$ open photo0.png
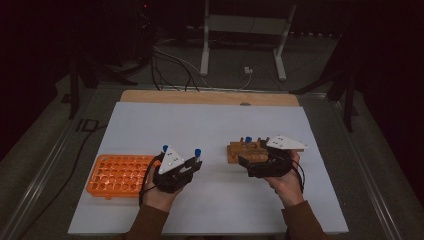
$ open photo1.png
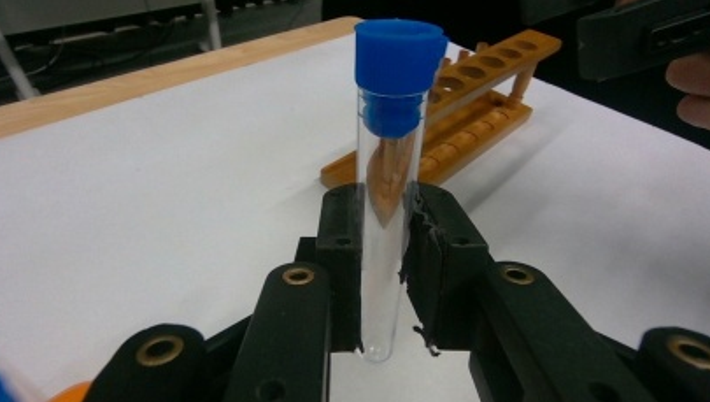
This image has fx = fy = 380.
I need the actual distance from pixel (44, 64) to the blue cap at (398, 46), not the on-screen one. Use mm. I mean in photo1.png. I'd say 2128 millimetres.
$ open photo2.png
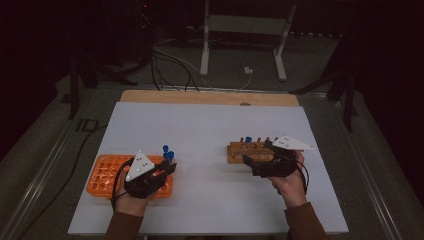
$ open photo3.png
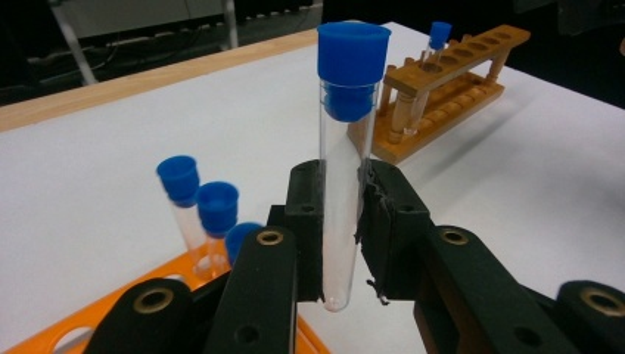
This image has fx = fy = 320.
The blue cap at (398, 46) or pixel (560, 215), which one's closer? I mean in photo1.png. The blue cap at (398, 46) is the nearer one.
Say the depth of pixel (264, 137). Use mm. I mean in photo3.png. Estimated at 344 millimetres.
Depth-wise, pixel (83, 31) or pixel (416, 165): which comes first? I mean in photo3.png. Looks like pixel (416, 165).
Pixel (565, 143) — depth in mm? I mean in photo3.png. About 369 millimetres.
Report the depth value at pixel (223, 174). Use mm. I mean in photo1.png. Somewhere near 310 millimetres.
